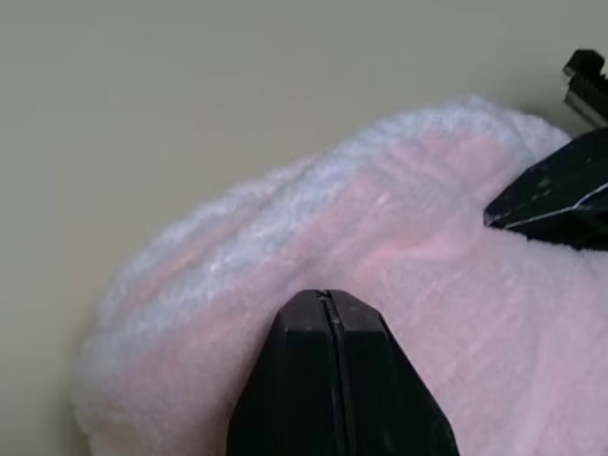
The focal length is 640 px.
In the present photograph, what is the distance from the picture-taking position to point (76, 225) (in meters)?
0.175

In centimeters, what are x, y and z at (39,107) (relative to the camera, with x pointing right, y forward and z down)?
(-8.6, 20.3, -3.9)

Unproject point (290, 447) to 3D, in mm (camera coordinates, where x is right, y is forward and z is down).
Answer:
(-2, 73, 25)

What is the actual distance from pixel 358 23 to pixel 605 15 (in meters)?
0.147

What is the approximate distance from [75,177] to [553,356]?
13.8 cm

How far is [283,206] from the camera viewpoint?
0.122 meters

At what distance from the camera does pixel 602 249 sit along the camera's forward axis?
0.158m

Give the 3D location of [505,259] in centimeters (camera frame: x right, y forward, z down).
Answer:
(4.3, 14.0, 0.7)

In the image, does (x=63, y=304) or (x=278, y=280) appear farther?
(x=63, y=304)

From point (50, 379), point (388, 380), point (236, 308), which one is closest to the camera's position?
point (388, 380)

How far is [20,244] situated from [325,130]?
11.1 centimetres

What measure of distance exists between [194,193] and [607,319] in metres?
0.116

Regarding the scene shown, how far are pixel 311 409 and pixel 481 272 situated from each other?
2.68 inches

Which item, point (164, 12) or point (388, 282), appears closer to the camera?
point (388, 282)

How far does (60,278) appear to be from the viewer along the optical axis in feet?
0.536

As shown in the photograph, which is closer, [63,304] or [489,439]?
[489,439]

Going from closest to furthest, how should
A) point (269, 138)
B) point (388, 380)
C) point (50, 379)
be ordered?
point (388, 380)
point (50, 379)
point (269, 138)

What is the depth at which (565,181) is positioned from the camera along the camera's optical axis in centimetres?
15.3

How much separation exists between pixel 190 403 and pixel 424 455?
0.150 ft

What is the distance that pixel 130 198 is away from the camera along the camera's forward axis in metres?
0.187

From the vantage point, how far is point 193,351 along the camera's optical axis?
0.105 m

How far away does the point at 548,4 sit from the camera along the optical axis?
13.19 inches

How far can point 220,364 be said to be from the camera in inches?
4.11
